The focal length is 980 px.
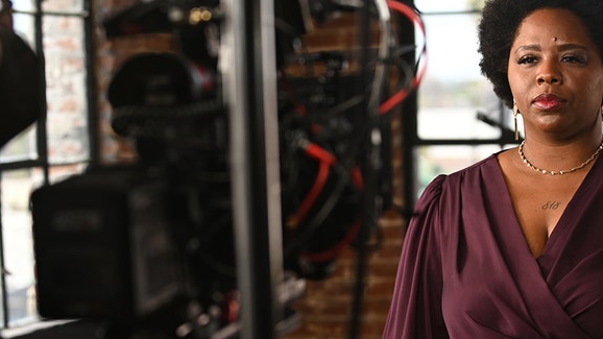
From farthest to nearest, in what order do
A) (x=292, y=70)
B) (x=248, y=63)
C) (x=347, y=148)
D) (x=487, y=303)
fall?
1. (x=292, y=70)
2. (x=487, y=303)
3. (x=347, y=148)
4. (x=248, y=63)

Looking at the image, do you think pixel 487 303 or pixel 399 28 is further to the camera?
pixel 399 28

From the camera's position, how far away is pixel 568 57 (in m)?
1.92

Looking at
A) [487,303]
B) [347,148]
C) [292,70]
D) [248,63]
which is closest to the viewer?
[248,63]

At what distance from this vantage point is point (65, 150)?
10.3 ft

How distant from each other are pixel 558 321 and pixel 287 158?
2.88 feet

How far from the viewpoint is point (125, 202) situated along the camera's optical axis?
821mm

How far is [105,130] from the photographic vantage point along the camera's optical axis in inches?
128

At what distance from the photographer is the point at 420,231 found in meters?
1.91

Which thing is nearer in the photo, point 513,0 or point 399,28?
point 513,0

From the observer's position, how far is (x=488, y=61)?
2.13 meters

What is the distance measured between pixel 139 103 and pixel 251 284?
23 cm

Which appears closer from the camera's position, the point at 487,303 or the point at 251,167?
the point at 251,167

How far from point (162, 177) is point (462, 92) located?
2565 mm

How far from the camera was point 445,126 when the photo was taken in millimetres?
3370

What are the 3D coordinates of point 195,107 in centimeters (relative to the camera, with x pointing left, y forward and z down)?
(10, 91, -6)

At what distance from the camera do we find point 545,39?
1937 mm

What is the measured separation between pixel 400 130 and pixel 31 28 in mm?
1242

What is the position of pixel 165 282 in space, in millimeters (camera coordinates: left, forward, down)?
(124, 888, 102)

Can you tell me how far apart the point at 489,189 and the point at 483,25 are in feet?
1.34

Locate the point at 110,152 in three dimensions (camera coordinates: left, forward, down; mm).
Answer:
(634, 3247, -55)

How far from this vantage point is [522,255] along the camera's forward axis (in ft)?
5.90

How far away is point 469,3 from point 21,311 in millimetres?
1772
